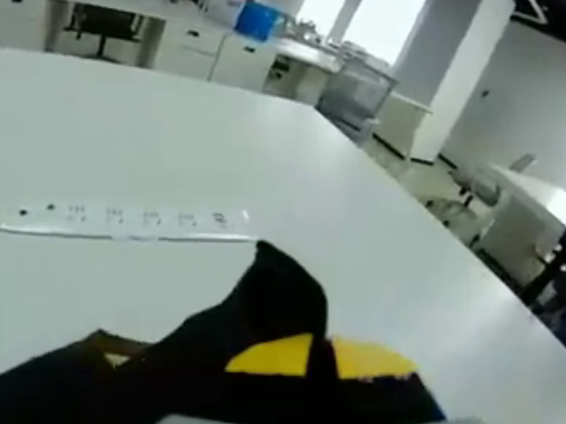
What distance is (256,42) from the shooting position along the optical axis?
2209 millimetres

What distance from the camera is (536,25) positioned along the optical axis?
354.1 cm

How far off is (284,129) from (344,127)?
6.077 ft

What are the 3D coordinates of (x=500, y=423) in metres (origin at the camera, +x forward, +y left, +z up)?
(0.279, -0.228, -0.237)

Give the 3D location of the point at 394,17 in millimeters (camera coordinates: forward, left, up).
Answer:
(5026, -1816, 3244)

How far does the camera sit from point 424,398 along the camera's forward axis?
2.97 inches

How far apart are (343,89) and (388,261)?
2.383 meters

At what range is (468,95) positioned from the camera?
13.263 ft

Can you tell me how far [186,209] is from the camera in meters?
0.411

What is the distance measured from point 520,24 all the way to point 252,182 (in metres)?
5.430

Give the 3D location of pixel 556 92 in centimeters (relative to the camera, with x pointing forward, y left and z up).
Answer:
(345.9, -363.2, 156.6)

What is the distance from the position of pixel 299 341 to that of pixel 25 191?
35.8 cm

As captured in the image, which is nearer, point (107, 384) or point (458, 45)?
point (107, 384)

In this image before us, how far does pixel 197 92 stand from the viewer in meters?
0.786

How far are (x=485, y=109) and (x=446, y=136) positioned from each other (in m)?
0.799

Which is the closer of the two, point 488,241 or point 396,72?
point 488,241

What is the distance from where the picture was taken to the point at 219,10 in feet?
8.199

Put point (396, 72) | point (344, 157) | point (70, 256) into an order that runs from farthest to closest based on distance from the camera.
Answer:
1. point (396, 72)
2. point (344, 157)
3. point (70, 256)

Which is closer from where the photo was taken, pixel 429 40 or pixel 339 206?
pixel 339 206

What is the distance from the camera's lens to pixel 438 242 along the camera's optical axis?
23.78 inches

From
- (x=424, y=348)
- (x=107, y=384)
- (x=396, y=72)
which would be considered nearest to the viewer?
(x=107, y=384)

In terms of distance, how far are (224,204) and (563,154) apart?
4796 mm

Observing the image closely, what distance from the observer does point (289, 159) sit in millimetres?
655
